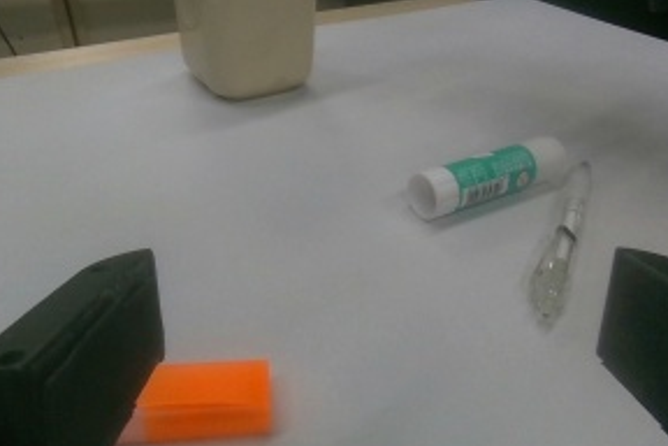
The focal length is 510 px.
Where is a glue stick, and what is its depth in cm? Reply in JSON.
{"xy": [490, 175], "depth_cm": 26.7}
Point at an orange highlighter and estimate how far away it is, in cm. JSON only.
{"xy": [202, 400], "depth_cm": 16.4}
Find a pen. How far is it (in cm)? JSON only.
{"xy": [548, 279], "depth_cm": 22.9}
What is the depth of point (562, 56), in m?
0.48
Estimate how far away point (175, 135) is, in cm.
31.8
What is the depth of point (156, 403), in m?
0.16
